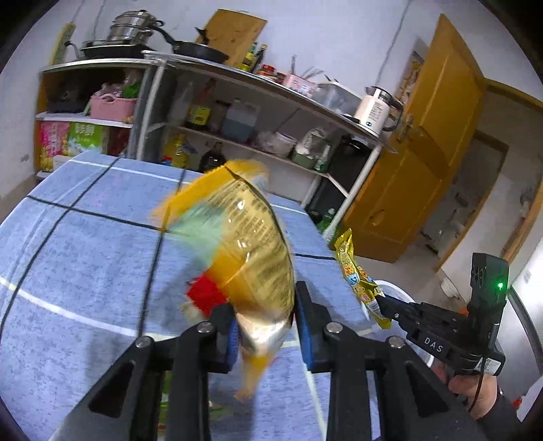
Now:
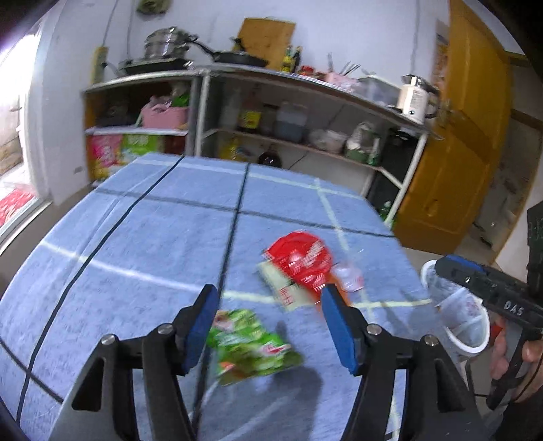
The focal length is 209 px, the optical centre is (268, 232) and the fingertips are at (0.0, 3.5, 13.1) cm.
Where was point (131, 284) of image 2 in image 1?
[57, 322]
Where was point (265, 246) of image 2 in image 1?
[190, 276]
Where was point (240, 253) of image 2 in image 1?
[163, 285]
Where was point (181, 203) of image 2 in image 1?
[108, 219]
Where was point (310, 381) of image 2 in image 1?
[241, 426]
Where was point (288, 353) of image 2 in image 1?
[213, 410]
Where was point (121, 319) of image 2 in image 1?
[52, 363]
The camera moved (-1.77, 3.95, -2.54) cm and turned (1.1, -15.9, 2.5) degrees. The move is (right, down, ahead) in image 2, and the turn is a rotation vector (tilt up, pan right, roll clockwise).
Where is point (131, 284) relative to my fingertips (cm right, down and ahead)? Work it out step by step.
In image 1: (57, 322)
Lens distortion: too large to triangulate
Depth ~ 17.1 cm
Right of the camera ~ -13.6 cm
Down from the camera ~ 5.2 cm
Offset = (right, down, depth) - fingertips = (-13.6, 5.2, 17.1) - (0.0, 3.5, 13.1) = (-13.6, 1.7, 4.0) cm
Between the fingers? no
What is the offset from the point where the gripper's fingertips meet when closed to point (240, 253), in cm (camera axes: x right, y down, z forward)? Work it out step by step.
In image 1: (163, 285)
Lens distortion: too large to triangulate
Depth ~ 24.6 cm
Right of the camera = (x - centre x) * depth / focal length = (240 - 268) * 24.6 / 209 = -3.3 cm
Down from the camera = (y - centre y) * depth / focal length = (253 - 232) * 24.6 / 209 = 2.5 cm
Offset = (right, down, depth) - fingertips = (-3.3, 2.5, 24.6) - (0.0, 3.5, 13.1) = (-3.3, -1.0, 11.5) cm
Between the fingers? no
